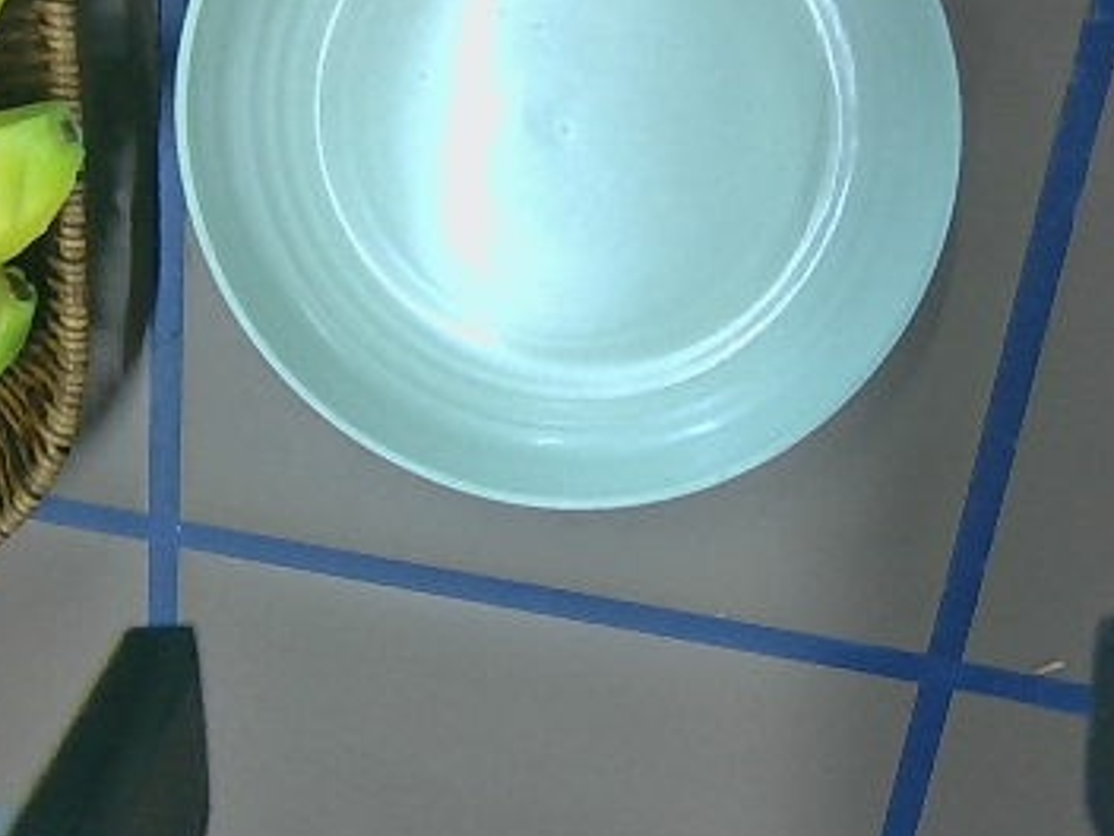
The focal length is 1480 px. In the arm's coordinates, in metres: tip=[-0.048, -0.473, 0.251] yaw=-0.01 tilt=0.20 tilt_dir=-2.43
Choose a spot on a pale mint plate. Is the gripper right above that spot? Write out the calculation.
Pale mint plate: pixel (571, 121)
Where the gripper would land: (735, 143)
Gap right in the picture: about -0.042 m
Gap up in the picture: about 0.005 m
Picture right, in the arm's axes = (cos(yaw), sin(yaw)) = (cos(-0.01), sin(-0.01)) = (1.000, -0.010)
Picture up, in the arm's axes = (-sin(yaw), cos(yaw)) = (0.010, 1.000)
Move = gap right * picture right + gap up * picture up = -0.042 * (1.000, -0.010) + 0.005 * (0.010, 1.000) = (-0.042, 0.005) m
Target = tip + move = (-0.048, -0.473) + (-0.042, 0.005) = (-0.090, -0.468) m
Length of the move = sqrt((-0.042)^2 + 0.005^2) = 0.042 m
Lined up (within 0.02 m)? 0.042 >= 0.02, so no
